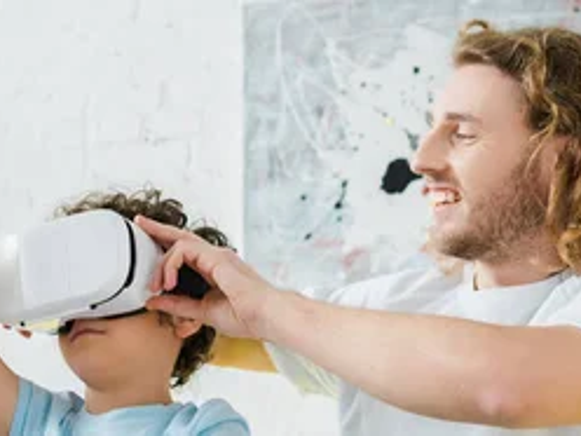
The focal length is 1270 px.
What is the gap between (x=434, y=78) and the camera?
223 cm

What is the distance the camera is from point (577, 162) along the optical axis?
4.48 ft

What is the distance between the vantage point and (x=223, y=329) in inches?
49.9

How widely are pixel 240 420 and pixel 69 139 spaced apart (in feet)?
3.66

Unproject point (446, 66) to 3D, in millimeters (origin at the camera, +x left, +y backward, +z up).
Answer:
(-270, -2235, 263)

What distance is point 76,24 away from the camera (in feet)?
8.02

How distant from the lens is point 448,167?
4.46 ft

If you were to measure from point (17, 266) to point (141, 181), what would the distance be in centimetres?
105

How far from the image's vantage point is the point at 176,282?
50.2 inches

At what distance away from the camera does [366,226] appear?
2157 mm

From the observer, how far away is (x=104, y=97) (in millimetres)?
2367

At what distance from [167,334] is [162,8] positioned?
1.16 metres

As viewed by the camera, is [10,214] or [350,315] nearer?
[350,315]

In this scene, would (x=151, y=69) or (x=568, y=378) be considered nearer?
(x=568, y=378)

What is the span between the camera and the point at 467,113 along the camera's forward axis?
4.46 ft

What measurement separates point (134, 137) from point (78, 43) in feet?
0.83

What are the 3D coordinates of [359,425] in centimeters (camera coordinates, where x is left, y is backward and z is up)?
(-8, -141, -23)

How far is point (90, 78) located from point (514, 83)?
3.93ft

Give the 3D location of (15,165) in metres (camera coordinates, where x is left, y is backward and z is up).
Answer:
(0.52, -2.36, 0.10)

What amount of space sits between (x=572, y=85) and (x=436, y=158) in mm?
167
